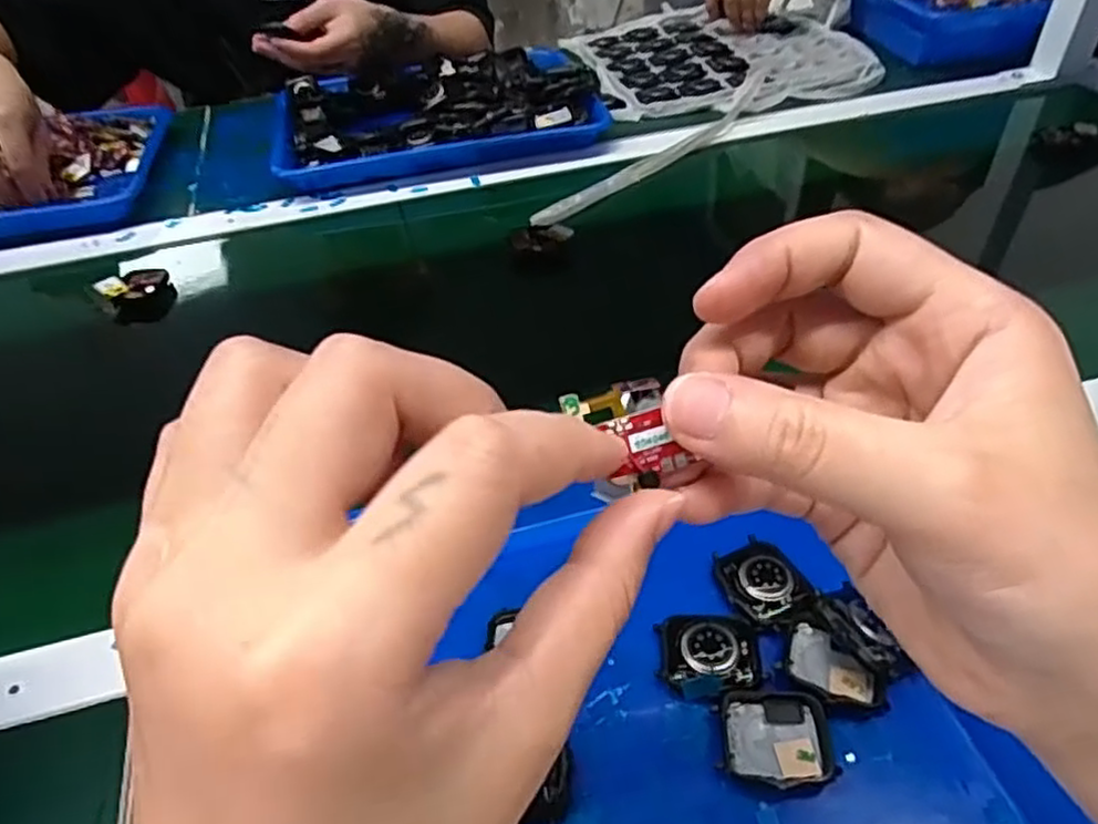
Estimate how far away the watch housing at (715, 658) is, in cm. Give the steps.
Edge pixels: (660, 658), (759, 658)
Real size ≈ 4.4 cm
Size in pixels = 759 - 660 = 99 px
Focal length ≈ 760 px
Distance from the camera = focal length · real size / size in pixels = 760 · 4.4 / 99 = 33.8 cm
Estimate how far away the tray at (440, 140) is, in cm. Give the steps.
Edge pixels: (270, 158), (610, 112)
Real size ≈ 35.8 cm
Size in pixels = √((610 - 270)² + (158 - 112)²) = 343 px
Distance from the camera = focal length · real size / size in pixels = 760 · 35.8 / 343 = 79.3 cm
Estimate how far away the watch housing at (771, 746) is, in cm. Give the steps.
Edge pixels: (723, 740), (830, 740)
Real size ≈ 4.4 cm
Size in pixels = 830 - 723 = 107 px
Distance from the camera = focal length · real size / size in pixels = 760 · 4.4 / 107 = 31.3 cm
